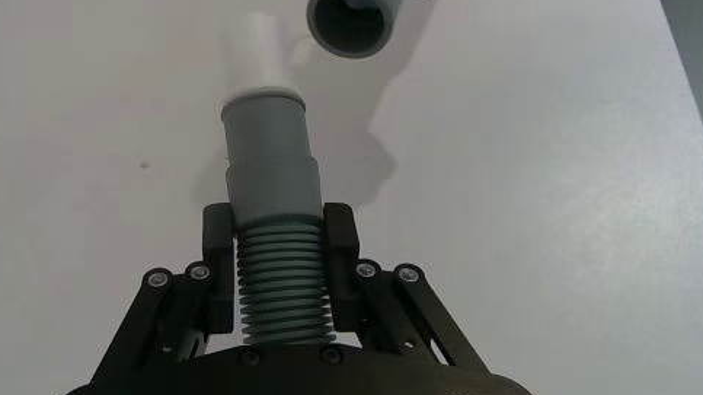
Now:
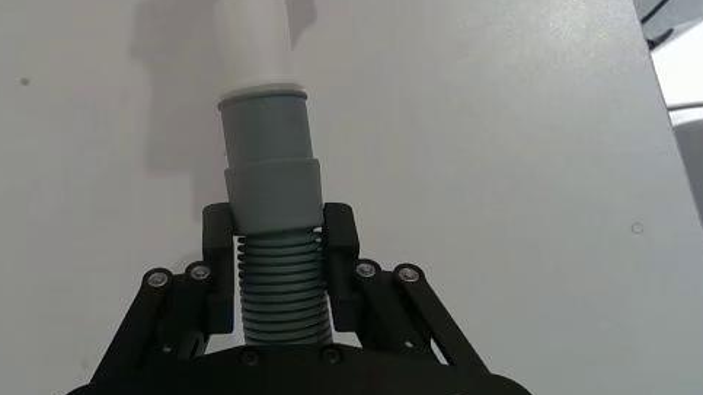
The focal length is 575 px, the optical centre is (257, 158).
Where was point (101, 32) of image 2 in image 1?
hidden
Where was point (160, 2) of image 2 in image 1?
hidden
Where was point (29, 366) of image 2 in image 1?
out of view
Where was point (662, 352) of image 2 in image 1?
out of view
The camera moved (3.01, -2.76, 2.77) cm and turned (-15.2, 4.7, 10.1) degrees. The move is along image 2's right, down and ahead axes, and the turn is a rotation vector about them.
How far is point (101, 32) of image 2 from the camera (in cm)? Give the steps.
Same point in image 1: hidden, so can't triangulate
Depth by eye ≈ 26.8 cm
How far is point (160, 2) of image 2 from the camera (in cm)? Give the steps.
Same point in image 1: hidden, so can't triangulate
Depth by eye ≈ 27.2 cm
